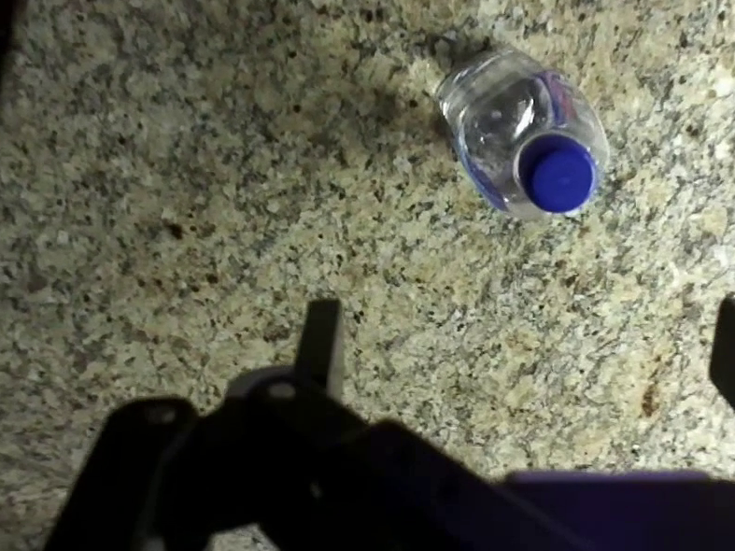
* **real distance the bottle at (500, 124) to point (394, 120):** 137 millimetres
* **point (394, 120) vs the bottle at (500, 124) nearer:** The bottle at (500, 124)
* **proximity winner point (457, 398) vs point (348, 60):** Point (348, 60)
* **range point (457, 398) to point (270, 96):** 266 millimetres
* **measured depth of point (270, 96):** 439 millimetres
